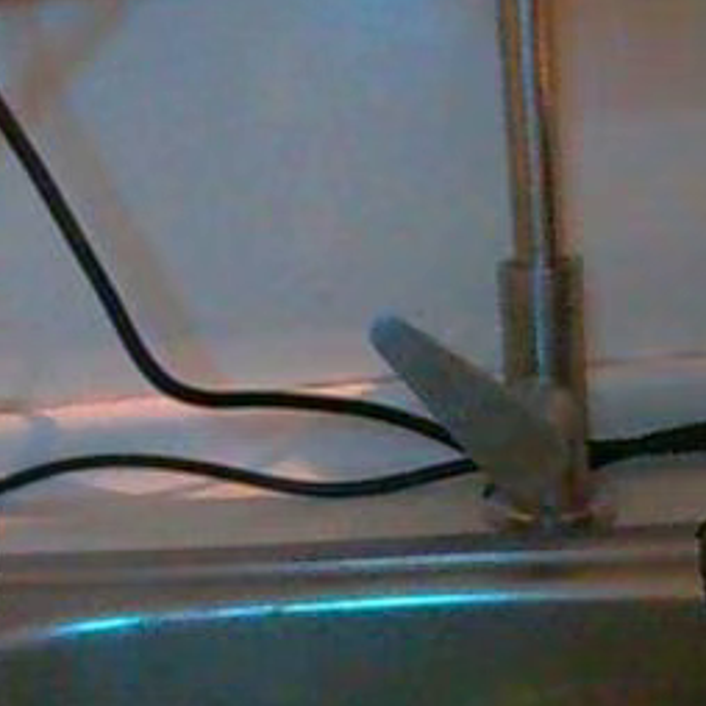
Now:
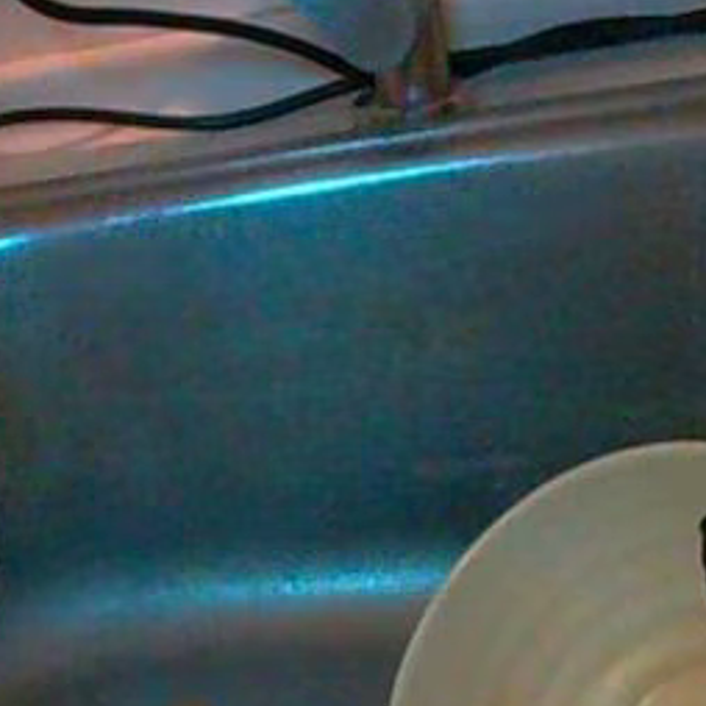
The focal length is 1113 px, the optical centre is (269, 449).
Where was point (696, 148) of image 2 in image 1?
out of view
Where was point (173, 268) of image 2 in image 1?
[283, 665]
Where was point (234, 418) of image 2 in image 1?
out of view
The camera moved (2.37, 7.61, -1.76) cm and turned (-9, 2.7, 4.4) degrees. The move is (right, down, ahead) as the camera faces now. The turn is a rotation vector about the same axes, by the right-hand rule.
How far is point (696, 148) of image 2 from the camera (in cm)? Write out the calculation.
In image 1: out of view, so can't triangulate
Depth ≈ 34.5 cm
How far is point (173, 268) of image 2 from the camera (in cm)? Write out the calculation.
In image 1: (283, 665)
Lens distortion: small
Corrected for the turn = (283, 665) rotated by (9, -2.7, -4.4) degrees = (240, 488)
Parallax in y = 488 - 268 = 220 px
Pixels from centre = 488 - 449 = 39 px
Depth = (focal length × move down - pixels from centre × move ahead) / parallax = (1113 × 7.61 - 39 × (-1.76)) / 220 = (8469.93 - (-68.64)) / 220 = 8538.57 / 220 = 38.8 cm
